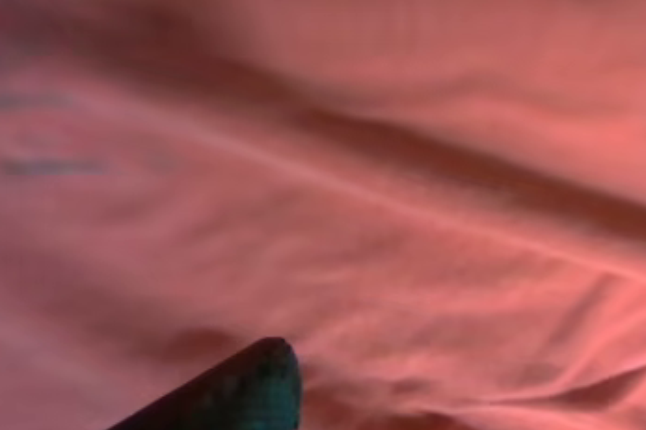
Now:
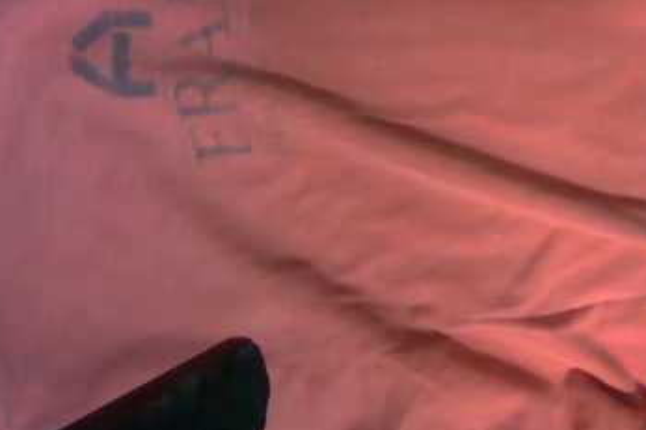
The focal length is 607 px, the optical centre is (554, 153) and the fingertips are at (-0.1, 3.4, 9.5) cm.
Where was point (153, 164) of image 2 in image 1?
out of view
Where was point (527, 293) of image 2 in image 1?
[566, 359]
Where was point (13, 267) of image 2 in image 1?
out of view
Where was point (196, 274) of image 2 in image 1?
[28, 367]
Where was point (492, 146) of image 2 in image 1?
[522, 151]
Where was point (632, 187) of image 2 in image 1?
out of view
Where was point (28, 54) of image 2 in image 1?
out of view
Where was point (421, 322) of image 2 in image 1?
[410, 404]
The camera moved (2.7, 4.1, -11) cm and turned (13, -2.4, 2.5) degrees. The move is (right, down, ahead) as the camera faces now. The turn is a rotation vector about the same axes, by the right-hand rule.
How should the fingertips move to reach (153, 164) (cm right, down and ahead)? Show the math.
Match in image 1: out of view, so can't triangulate
Depth by eye ≈ 24.3 cm
Right of the camera ≈ -16.3 cm
Down from the camera ≈ 0.4 cm
From the fingertips = (right, down, depth) - fingertips = (-16.3, 0.4, 24.3) - (-0.1, 3.4, 9.5) = (-16.2, -3.0, 14.8) cm
Between the fingers? no
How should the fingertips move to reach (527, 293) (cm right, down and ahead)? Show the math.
Match in image 1: (566, 359)
Lens distortion: small
Without the rotation = (566, 359) rotated by (-13, 2.4, -2.5) degrees = (608, 528)
Shift in y = 528 - 293 = 235 px
Pixels from centre = 528 - 153 = 375 px
Depth = (focal length × move down - pixels from centre × move ahead) / shift = (607 × 4.1 - 375 × (-11)) / 235 = (2488.7 - (-4125)) / 235 = 6613.7 / 235 = 28.1 cm
Right of the camera = (x - centre x) × depth / focal length = (527 - 554) × 28.1 / 607 = -1.2 cm
Down from the camera = (y - centre y) × depth / focal length = (293 - 153) × 28.1 / 607 = 6.5 cm
From the fingertips = (right, down, depth) - fingertips = (-1.2, 6.5, 28.1) - (-0.1, 3.4, 9.5) = (-1.1, 3.1, 18.6) cm
Between the fingers? no
